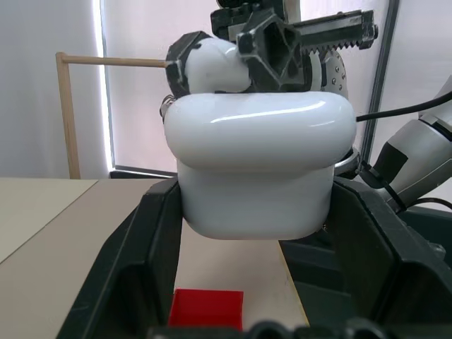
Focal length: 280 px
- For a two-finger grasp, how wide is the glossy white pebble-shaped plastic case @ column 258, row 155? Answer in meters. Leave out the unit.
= 0.046
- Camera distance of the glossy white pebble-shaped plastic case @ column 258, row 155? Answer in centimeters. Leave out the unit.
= 7.3
